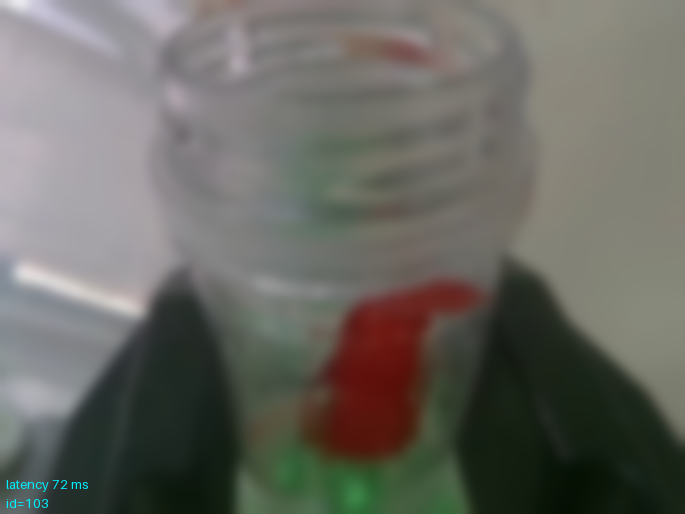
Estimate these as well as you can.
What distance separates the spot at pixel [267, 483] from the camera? 3.0 inches
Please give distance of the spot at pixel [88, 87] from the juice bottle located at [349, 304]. 12.4 inches
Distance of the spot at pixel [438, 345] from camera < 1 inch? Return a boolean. false
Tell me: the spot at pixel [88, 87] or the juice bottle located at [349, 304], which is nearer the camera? the juice bottle located at [349, 304]
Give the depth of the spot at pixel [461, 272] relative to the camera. 2.6 inches
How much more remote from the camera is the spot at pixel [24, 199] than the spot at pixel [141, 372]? 9.7 inches
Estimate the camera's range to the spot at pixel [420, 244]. 2.4 inches
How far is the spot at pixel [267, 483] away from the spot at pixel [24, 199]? 11.2 inches
